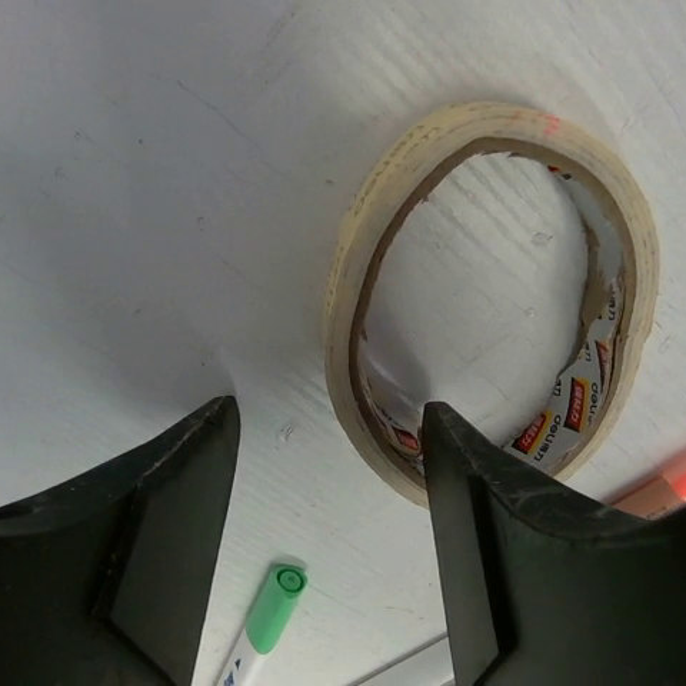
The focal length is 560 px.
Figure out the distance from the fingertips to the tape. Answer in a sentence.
Distance from the claw tips to the tape is estimated at 6.5 cm.
